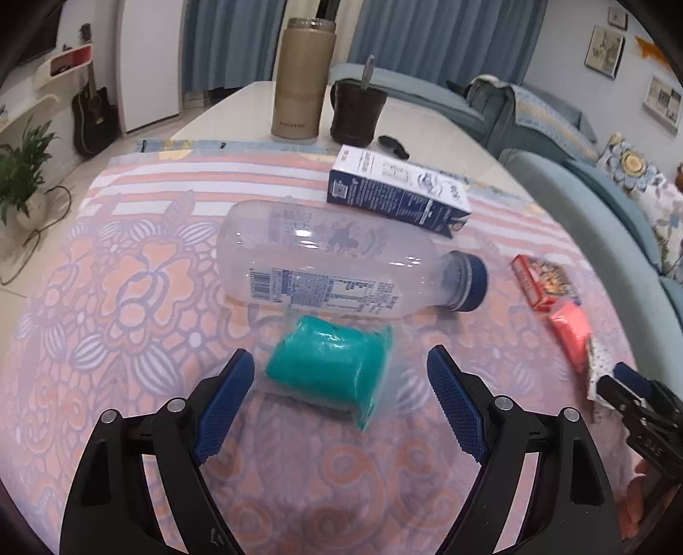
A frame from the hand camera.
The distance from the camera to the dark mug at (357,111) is 12 inches.
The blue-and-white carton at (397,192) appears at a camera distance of 9 inches.
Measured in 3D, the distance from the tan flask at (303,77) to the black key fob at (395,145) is 7 inches.
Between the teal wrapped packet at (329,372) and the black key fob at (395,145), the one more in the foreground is the teal wrapped packet.
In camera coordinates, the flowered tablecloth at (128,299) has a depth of 5 inches.
